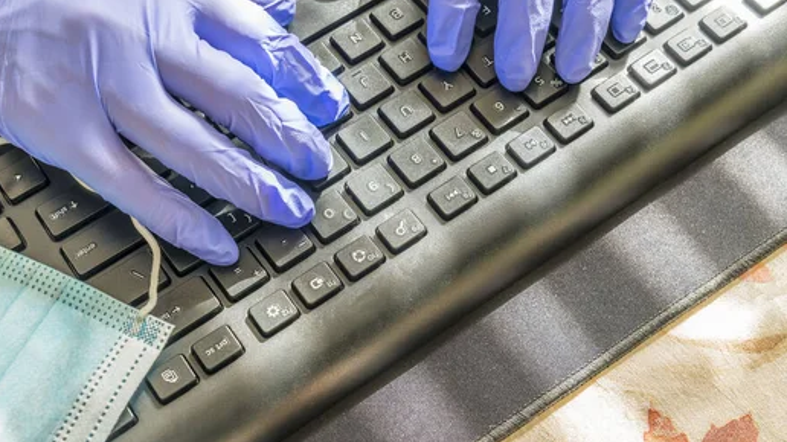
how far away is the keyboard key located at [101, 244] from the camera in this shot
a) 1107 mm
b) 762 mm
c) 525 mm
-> c
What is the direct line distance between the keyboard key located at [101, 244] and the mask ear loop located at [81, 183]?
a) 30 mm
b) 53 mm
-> a
